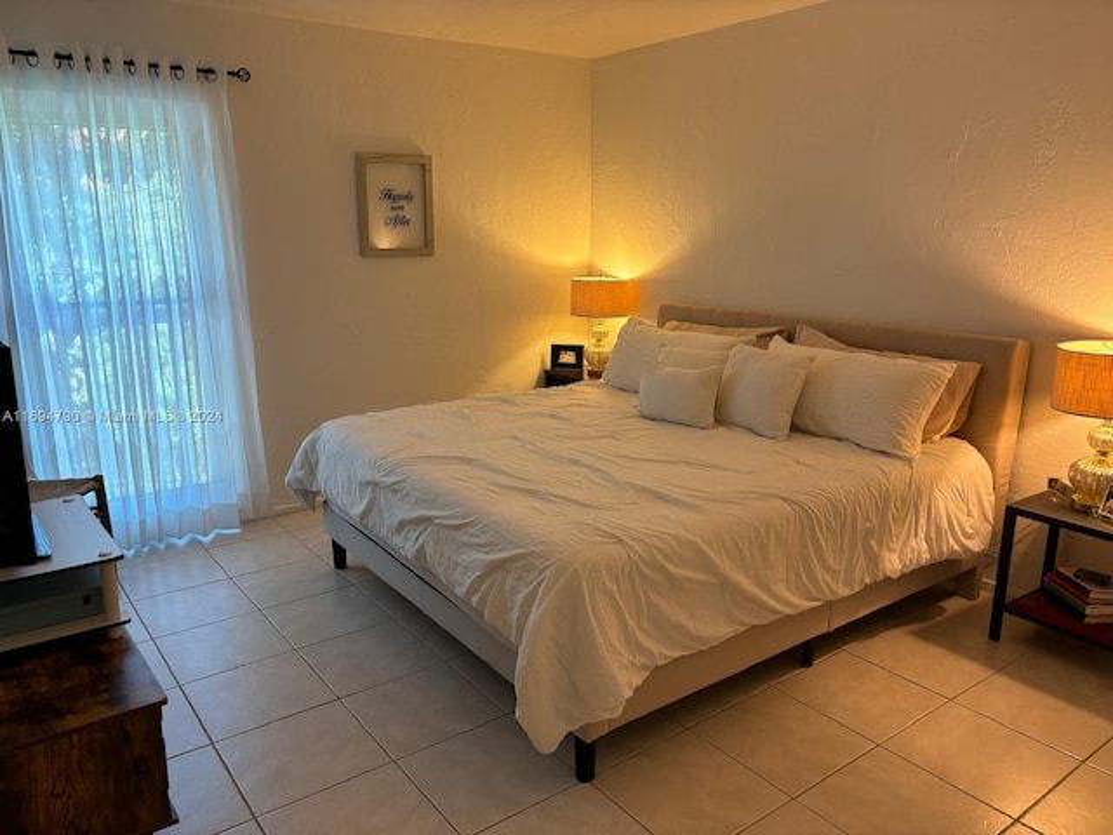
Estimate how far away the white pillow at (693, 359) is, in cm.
361.1
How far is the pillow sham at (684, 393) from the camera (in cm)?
348.6
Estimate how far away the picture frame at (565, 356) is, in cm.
508.6
